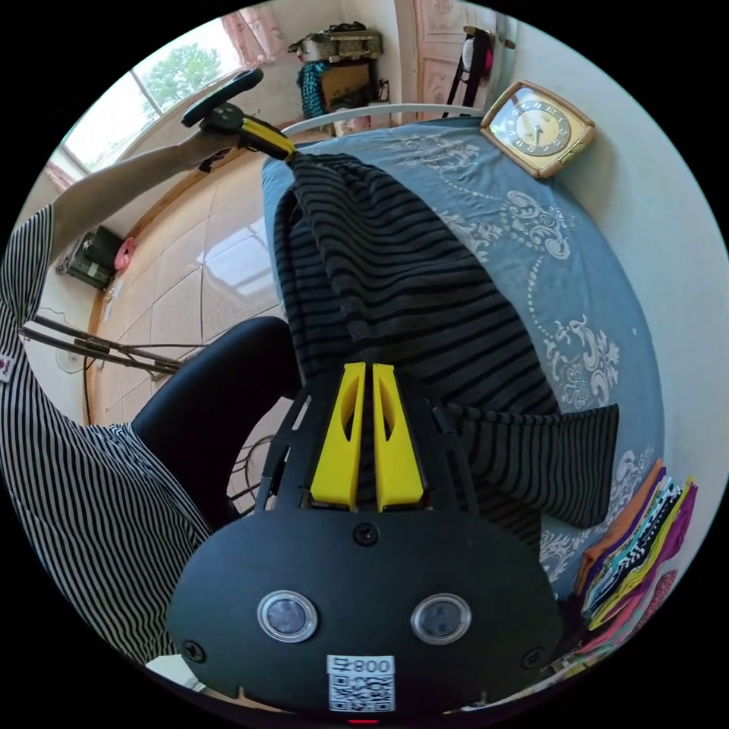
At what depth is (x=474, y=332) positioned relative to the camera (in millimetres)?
303

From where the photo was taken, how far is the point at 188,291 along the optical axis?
41.00 inches

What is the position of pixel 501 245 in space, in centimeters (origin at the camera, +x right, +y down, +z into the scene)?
(28.3, -26.5, 35.4)

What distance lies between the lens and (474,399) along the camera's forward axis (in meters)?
0.287

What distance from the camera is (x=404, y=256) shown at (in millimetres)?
338

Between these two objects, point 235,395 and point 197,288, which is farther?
point 197,288

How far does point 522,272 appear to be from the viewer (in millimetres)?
342

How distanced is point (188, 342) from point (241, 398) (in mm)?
1081

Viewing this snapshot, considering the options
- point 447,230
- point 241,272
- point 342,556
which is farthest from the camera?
point 241,272

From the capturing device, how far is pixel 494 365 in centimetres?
29.3

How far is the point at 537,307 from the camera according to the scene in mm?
330

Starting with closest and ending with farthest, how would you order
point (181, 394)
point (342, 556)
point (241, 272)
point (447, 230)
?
point (342, 556), point (181, 394), point (447, 230), point (241, 272)

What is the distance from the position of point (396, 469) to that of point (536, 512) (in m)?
0.421

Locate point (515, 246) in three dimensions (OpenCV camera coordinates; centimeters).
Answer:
(31.9, -27.0, 35.0)

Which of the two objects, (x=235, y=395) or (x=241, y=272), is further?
(x=241, y=272)

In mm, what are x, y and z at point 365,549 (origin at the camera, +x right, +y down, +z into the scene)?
(-1, 43, 41)

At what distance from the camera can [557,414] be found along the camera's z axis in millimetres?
282

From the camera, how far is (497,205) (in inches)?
14.45

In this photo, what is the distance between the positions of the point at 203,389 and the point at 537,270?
0.664 meters

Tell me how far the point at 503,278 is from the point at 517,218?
0.210m

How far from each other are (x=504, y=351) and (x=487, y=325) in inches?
1.99

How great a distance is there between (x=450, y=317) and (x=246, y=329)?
1.082ft
